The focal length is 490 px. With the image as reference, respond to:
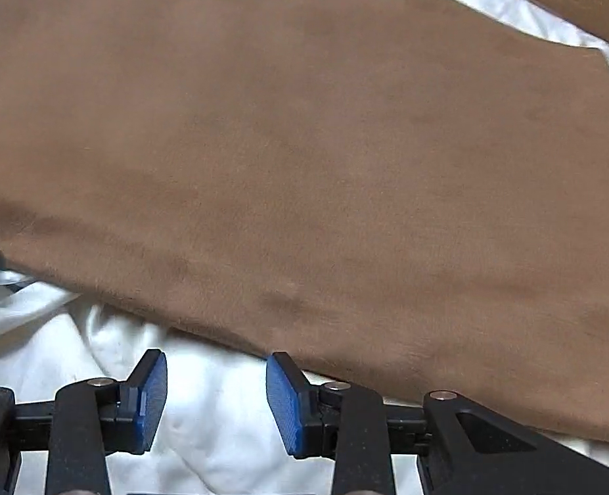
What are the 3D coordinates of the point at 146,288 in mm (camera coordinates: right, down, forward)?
(-67, 17, 200)

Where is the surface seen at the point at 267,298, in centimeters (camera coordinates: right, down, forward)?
(-1.5, 2.1, 20.4)

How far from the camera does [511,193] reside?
25.2 centimetres

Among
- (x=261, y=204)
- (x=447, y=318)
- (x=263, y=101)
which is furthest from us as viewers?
(x=263, y=101)

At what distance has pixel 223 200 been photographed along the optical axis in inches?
9.13

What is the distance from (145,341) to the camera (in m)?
0.19

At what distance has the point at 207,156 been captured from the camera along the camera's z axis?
24.9cm

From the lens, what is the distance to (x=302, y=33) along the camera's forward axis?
32.0 cm

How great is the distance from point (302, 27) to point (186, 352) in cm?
24.4

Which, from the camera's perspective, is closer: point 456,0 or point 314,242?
point 314,242

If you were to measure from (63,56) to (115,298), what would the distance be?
0.21 meters

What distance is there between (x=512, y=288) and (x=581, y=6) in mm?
406

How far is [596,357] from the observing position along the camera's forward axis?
7.87 inches

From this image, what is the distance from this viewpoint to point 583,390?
19.1 cm

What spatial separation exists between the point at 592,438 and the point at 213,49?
0.31m

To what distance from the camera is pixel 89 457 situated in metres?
0.06

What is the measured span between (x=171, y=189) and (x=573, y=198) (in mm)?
224

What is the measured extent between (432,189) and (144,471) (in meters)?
0.19

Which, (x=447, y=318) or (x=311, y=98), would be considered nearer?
(x=447, y=318)

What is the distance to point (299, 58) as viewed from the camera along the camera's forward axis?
0.30 metres

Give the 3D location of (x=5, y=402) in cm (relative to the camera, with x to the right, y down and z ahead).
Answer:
(-5.5, 2.9, 7.6)

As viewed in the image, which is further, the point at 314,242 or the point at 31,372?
the point at 314,242

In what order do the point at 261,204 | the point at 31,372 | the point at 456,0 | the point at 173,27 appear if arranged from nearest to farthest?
the point at 31,372 < the point at 261,204 < the point at 173,27 < the point at 456,0
